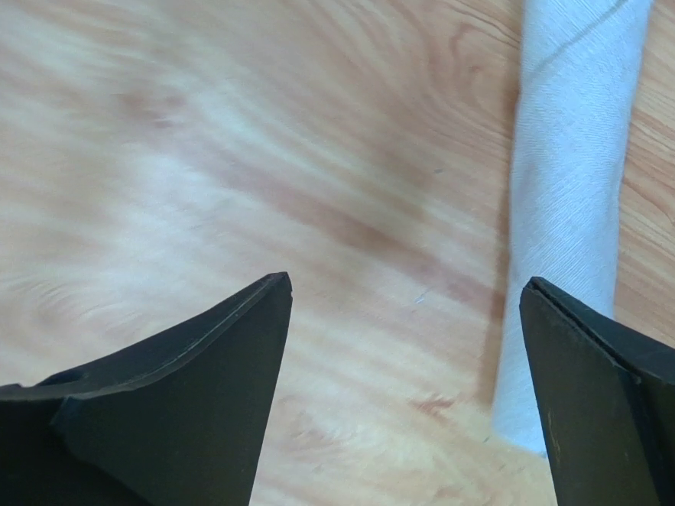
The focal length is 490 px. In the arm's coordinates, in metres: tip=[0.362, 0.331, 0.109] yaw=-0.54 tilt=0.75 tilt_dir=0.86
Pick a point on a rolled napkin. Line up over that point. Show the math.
Rolled napkin: pixel (577, 185)
Where the gripper would land: (377, 238)
Error right in the picture ~ 0.091 m
Error up in the picture ~ 0.025 m
Picture right, in the arm's axes = (cos(yaw), sin(yaw)) = (cos(-0.54), sin(-0.54)) = (0.858, -0.514)
Picture up, in the arm's axes = (-sin(yaw), cos(yaw)) = (0.514, 0.858)
Move = error right * picture right + error up * picture up = 0.091 * (0.858, -0.514) + 0.025 * (0.514, 0.858) = (0.091, -0.025) m
New position = tip + move = (0.362, 0.331) + (0.091, -0.025) = (0.453, 0.306) m
Distance to move = sqrt(0.091**2 + (-0.025)**2) = 0.094 m
Lined up already (within 0.02 m)? 0.094 >= 0.02, so no
